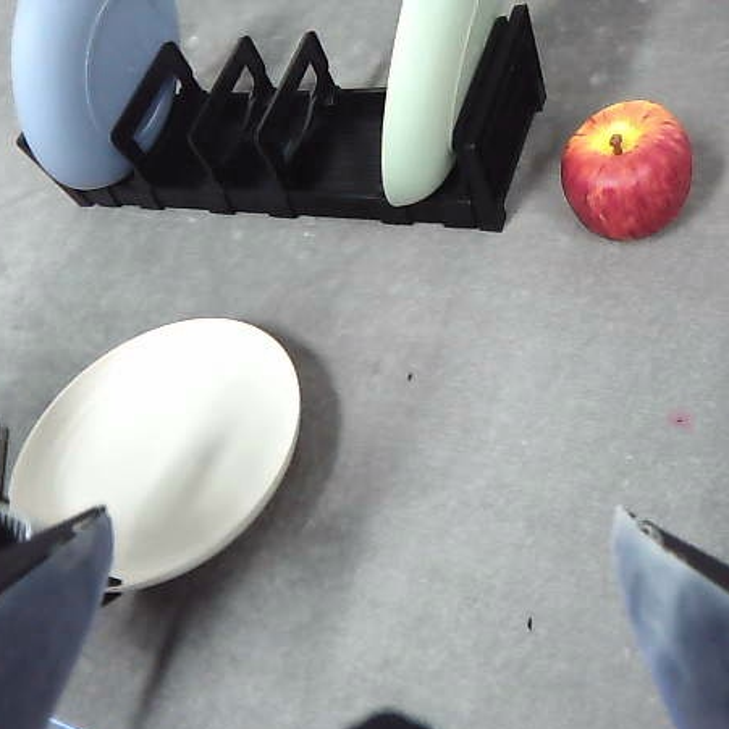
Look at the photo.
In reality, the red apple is 3 in wide.
